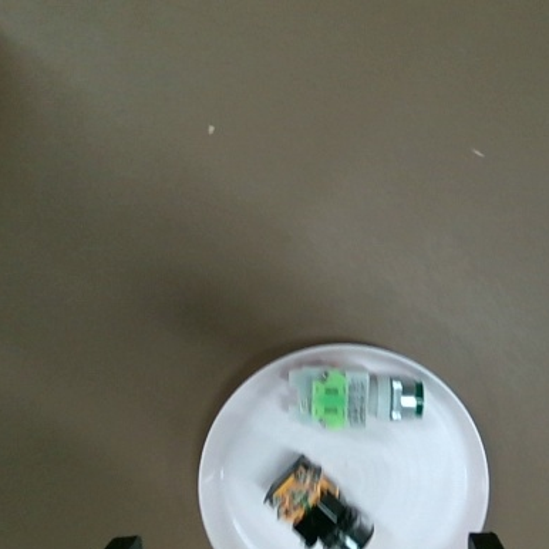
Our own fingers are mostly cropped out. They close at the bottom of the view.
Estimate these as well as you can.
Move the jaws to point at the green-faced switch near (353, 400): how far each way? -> right by 0.8 inches, up by 0.3 inches
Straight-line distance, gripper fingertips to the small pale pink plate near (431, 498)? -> approx. 8.5 inches
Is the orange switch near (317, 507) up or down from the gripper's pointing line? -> down
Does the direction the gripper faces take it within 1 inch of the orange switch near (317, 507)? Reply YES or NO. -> NO
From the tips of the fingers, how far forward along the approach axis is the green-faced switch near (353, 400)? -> approx. 6.6 inches
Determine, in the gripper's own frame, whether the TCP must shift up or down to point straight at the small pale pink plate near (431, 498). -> down
